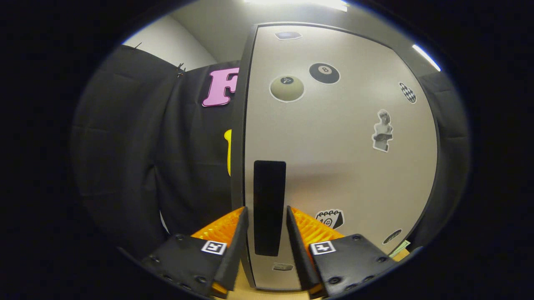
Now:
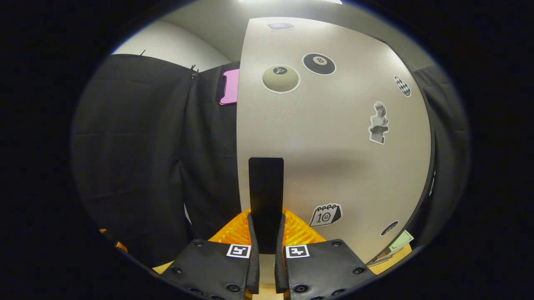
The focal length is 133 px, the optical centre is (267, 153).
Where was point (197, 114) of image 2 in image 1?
[178, 115]
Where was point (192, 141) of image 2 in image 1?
[169, 144]
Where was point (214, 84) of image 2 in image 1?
[199, 84]
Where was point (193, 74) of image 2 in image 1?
[179, 72]
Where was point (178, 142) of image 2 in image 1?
[155, 144]
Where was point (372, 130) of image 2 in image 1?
[375, 138]
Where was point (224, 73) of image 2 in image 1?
[211, 73]
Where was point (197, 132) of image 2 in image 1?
[176, 135]
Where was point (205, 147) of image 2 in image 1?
[183, 151]
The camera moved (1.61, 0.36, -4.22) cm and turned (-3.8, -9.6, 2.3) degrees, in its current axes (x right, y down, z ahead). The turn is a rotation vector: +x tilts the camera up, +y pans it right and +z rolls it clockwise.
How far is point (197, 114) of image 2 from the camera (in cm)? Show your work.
Match in image 1: (178, 115)
Lens distortion: too large to triangulate
Depth by eye ≈ 73.9 cm
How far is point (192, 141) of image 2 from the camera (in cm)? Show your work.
Match in image 1: (169, 144)
Lens distortion: too large to triangulate
Depth by eye ≈ 70.7 cm
